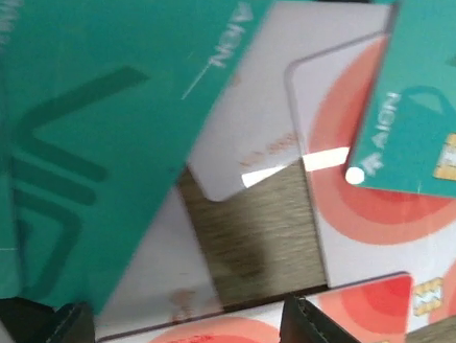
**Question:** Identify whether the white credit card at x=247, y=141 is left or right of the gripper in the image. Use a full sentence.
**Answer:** From the hand's current position, the white credit card at x=247, y=141 is to the right.

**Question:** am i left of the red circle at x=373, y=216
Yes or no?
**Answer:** yes

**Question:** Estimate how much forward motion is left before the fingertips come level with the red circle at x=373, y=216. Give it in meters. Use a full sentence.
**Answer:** The forward offset of the red circle at x=373, y=216 from the gripper's fingertips along the gripper's axis is 0.015 meters.

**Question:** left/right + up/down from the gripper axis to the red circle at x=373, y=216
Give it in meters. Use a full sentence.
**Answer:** The sideways and vertical offset from the gripper's axis to the red circle at x=373, y=216 is 0.045 meters right and 0.021 meters up.

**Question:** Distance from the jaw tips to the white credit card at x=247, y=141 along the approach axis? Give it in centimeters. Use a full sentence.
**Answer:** The along-axis distance from the fingertips to the white credit card at x=247, y=141 works out to 1.0 centimeters.

